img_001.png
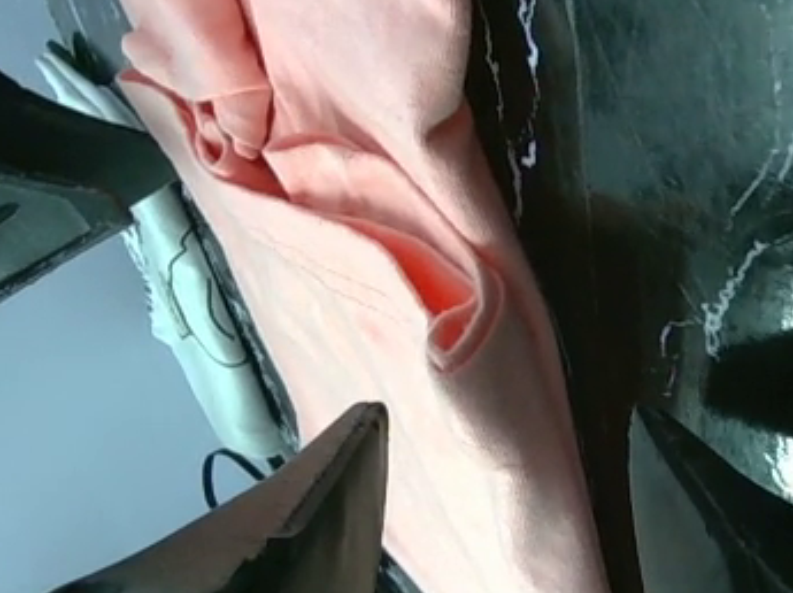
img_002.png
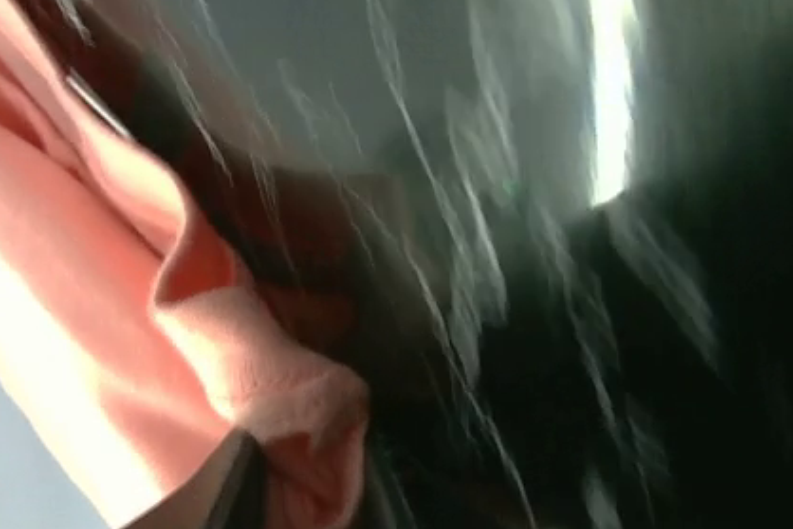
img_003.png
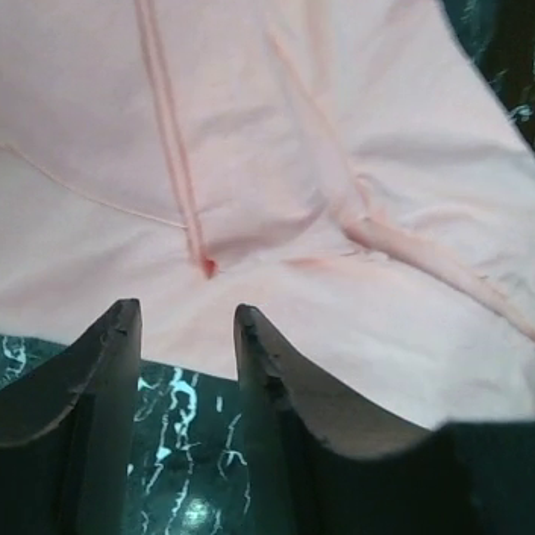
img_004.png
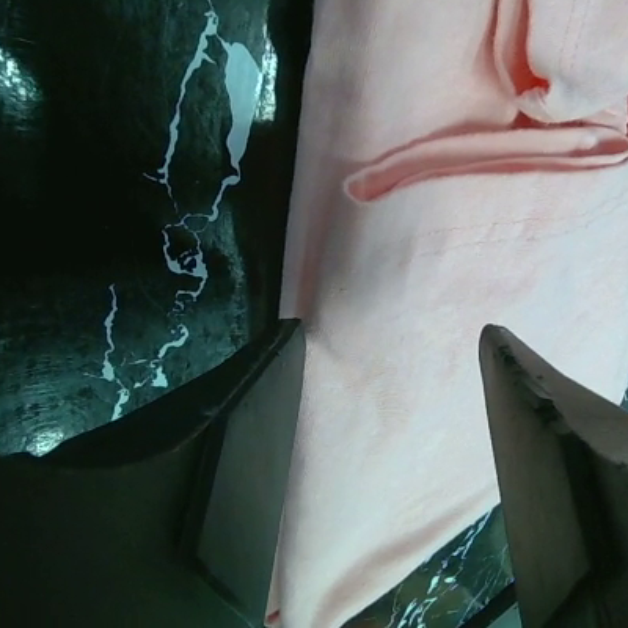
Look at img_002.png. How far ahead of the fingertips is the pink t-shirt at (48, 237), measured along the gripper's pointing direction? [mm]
45 mm.
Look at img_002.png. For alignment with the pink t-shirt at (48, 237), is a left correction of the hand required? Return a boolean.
True
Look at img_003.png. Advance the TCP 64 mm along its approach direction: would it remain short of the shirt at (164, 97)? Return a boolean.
True
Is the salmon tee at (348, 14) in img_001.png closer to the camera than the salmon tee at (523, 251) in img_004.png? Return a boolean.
True
